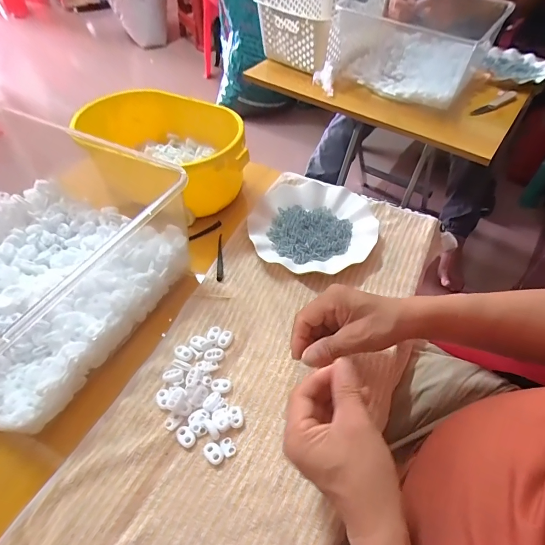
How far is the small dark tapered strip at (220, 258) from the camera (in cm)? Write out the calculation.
Endpoints: (220, 234), (220, 282)
Physical size ≈ 6.7 cm
Size in pixels = 282 − 234 = 48 px
Focal length ≈ 350 px
Depth = focal length × physical size ÷ size in pixels = 350 × 6.7 ÷ 48 = 48.9 cm
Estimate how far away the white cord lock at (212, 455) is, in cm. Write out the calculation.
Endpoints: (213, 442), (213, 465)
Physical size ≈ 2.3 cm
Size in pixels = 465 − 442 = 23 px
Depth = focal length × physical size ÷ size in pixels = 350 × 2.3 ÷ 23 = 35.0 cm
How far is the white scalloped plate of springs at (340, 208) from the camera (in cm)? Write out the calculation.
Endpoints: (247, 223), (379, 223)
Physical size ≈ 19.7 cm
Size in pixels = 379 − 247 = 132 px
Depth = focal length × physical size ÷ size in pixels = 350 × 19.7 ÷ 132 = 52.2 cm
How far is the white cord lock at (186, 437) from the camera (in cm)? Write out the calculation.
Endpoints: (178, 428), (193, 445)
Physical size ≈ 2.3 cm
Size in pixels = √((193 − 178)² + (445 − 428)²) = 23 px
Depth = focal length × physical size ÷ size in pixels = 350 × 2.3 ÷ 23 = 35.0 cm
